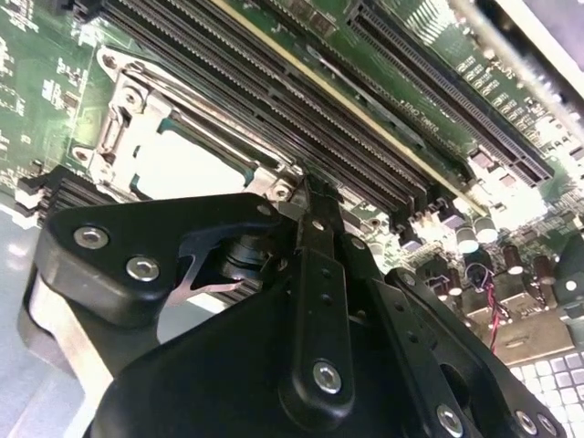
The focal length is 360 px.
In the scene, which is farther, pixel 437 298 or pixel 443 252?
pixel 443 252

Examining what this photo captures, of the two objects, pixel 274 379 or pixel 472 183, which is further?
pixel 472 183

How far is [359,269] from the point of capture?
0.106 m

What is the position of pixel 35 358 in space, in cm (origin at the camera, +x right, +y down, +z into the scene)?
(-12.2, 6.7, 17.1)

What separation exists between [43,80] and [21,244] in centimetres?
9.7

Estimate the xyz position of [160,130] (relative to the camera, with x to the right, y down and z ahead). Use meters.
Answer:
(-0.051, -0.034, 0.142)

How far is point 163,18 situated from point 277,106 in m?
0.046

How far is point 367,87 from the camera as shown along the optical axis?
12.2cm

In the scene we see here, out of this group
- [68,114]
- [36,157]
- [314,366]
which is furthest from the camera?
[36,157]

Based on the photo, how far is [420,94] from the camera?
0.122 meters

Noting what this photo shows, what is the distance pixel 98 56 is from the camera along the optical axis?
130mm

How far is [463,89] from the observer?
0.366 feet

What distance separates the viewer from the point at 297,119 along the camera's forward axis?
13.5 cm

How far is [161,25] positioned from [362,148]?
82mm

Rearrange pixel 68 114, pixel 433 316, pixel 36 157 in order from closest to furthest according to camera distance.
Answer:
pixel 433 316
pixel 68 114
pixel 36 157

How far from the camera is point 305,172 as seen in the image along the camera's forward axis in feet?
0.494

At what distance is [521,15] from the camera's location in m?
0.043

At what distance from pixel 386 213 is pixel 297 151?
47mm

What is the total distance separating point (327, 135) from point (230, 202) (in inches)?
2.06

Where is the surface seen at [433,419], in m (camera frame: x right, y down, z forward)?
(0.025, 0.035, 0.062)

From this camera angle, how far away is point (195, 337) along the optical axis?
6.6cm

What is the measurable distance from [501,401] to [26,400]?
190mm

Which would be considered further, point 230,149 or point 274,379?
point 230,149
